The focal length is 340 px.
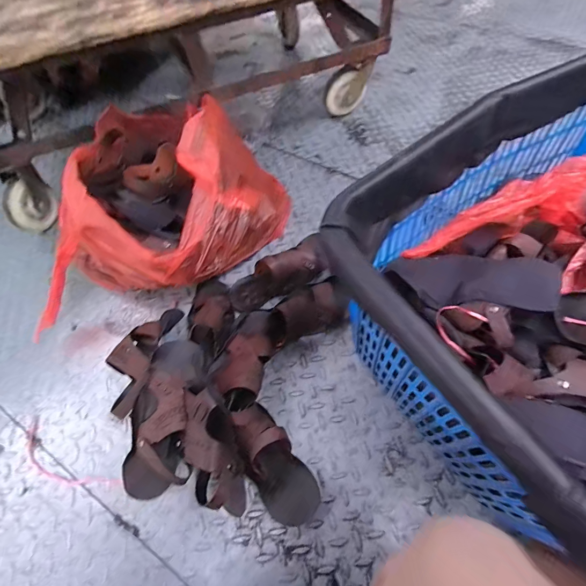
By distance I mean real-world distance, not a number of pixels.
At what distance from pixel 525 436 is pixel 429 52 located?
146.3cm

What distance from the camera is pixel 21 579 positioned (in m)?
0.540

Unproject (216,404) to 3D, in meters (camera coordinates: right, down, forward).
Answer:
(-0.125, 0.182, 0.550)

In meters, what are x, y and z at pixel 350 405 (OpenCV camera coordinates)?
(0.112, 0.218, 0.653)

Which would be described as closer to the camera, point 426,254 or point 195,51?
point 426,254

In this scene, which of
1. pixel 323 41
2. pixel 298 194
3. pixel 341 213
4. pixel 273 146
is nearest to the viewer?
pixel 341 213

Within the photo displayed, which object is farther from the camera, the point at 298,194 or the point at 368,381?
the point at 298,194

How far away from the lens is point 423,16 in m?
1.416

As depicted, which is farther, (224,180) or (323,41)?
(323,41)

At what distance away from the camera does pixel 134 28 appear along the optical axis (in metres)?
0.650

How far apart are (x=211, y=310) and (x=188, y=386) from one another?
0.163 metres

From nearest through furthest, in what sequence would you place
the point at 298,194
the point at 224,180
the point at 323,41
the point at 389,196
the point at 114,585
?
the point at 389,196 → the point at 114,585 → the point at 224,180 → the point at 298,194 → the point at 323,41

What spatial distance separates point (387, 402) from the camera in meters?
0.648

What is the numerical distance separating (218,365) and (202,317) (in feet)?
0.346

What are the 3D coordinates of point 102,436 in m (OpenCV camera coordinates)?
(-0.368, 0.276, 0.649)

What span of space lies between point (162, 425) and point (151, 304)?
29.7cm

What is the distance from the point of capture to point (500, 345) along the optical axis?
52.8 cm

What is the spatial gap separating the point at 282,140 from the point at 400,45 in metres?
0.672

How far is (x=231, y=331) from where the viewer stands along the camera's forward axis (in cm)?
71.0

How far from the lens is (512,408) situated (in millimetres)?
475

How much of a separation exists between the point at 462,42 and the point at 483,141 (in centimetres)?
112.9

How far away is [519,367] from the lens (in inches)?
19.15

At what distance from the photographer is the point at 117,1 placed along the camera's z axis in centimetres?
75.8
